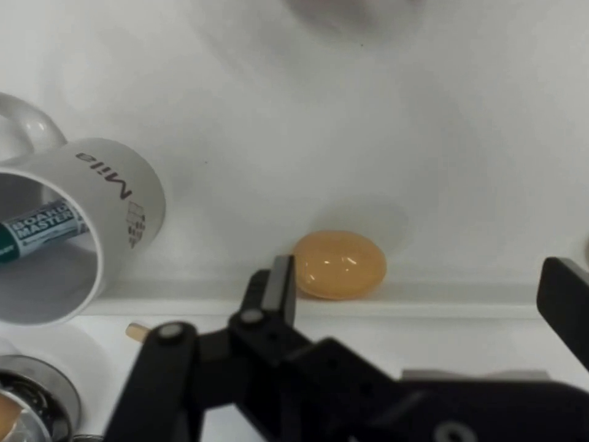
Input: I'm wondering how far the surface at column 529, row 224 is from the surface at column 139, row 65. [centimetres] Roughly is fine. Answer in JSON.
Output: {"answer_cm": 28}
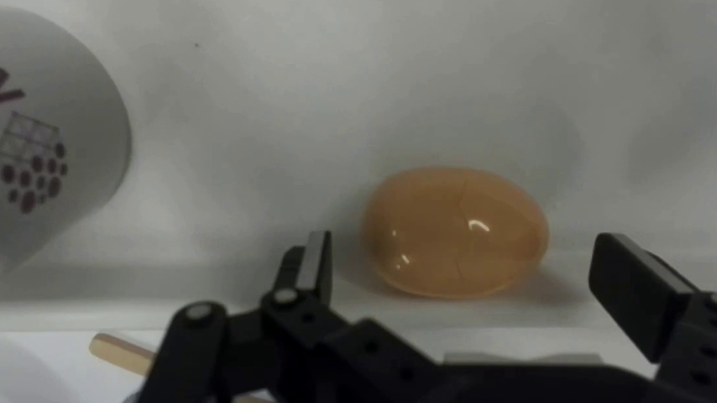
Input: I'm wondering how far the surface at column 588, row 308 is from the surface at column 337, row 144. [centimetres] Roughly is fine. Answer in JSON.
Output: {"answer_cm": 11}
